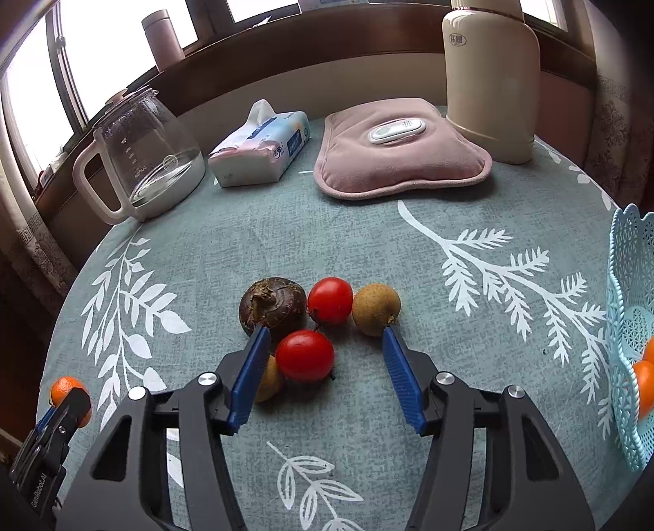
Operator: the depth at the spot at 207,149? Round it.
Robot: 18 inches
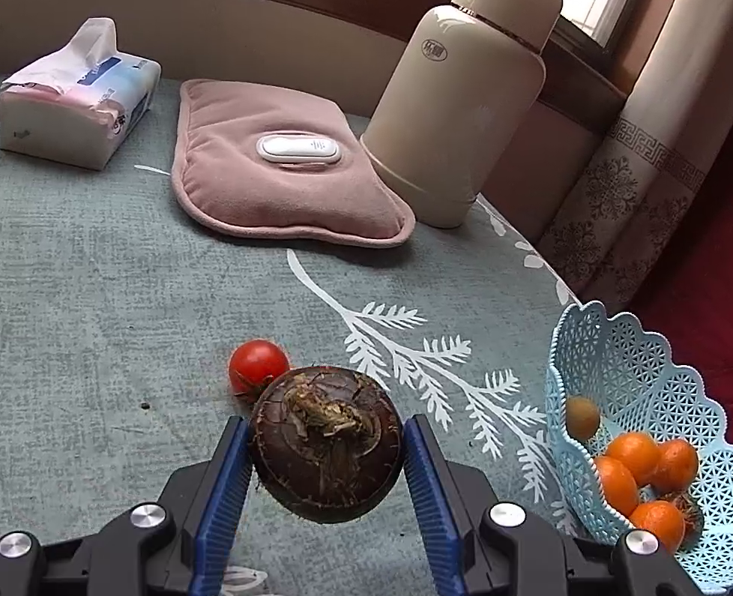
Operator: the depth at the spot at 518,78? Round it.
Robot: 13 inches
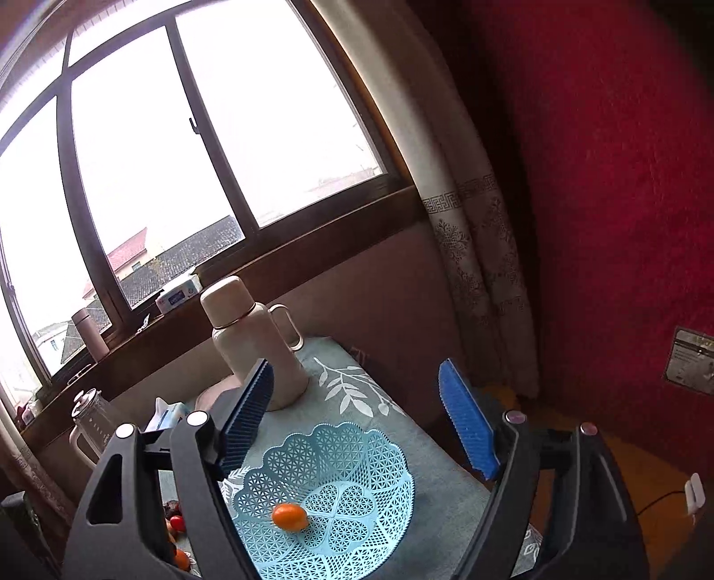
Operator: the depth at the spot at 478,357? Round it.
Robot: 38 inches
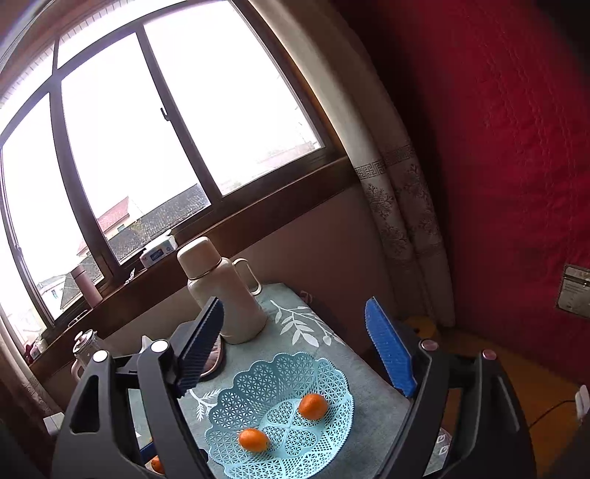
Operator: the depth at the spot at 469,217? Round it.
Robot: 26 inches
